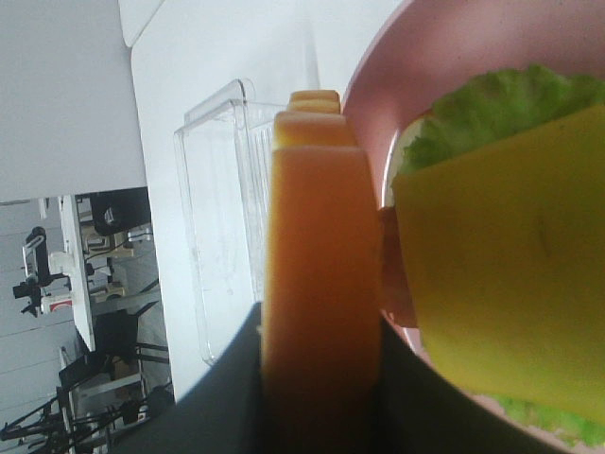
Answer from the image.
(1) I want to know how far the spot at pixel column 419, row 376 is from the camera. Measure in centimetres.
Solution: That's 8.1cm.
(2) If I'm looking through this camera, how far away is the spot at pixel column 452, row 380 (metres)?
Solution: The camera is 0.176m from the spot at pixel column 452, row 380.
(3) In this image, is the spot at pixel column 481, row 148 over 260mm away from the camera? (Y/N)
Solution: N
